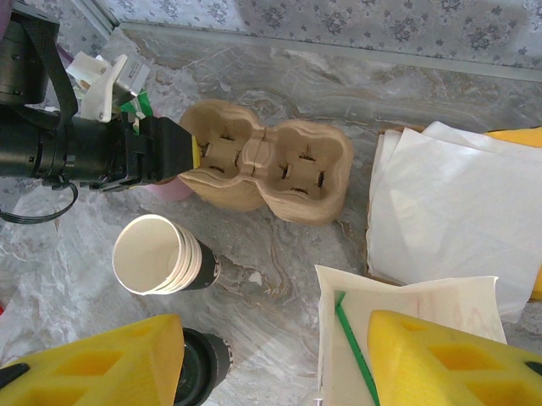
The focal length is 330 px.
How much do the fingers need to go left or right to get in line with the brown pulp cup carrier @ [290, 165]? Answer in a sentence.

The left/right gap between the gripper fingers and the brown pulp cup carrier @ [290, 165] measures 2.4cm to the right.

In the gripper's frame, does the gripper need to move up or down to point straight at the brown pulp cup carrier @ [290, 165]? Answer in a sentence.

In the gripper's frame, pointing straight at the brown pulp cup carrier @ [290, 165] requires the gripper to move down.

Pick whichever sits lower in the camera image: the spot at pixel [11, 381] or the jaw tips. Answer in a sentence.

The spot at pixel [11, 381] is lower in the camera image.

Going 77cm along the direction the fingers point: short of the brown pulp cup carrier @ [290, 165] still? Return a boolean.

false

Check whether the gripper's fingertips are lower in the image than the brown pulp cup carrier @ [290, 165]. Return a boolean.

True.

